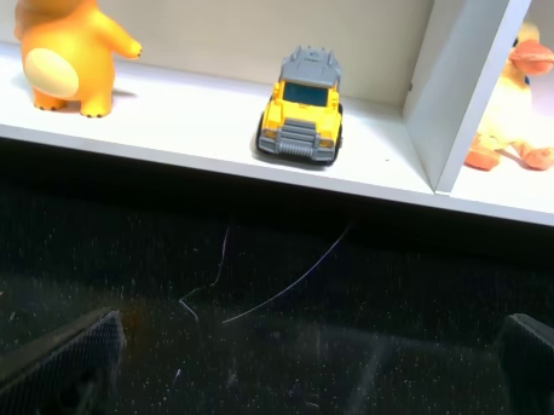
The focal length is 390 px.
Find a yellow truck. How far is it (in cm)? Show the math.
Location: (301, 120)
Edge pixels: (271, 97), (341, 111)
Span in the image = √((341 − 271)² + (111 − 97)²) = 71 px
Real span ≈ 5.1 cm
Depth = focal length × real span ÷ span in the image = 390 × 5.1 ÷ 71 = 28.0 cm
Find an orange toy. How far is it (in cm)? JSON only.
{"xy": [70, 36], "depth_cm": 28.4}
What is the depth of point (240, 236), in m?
0.371
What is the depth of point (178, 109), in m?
0.358
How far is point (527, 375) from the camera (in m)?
0.085
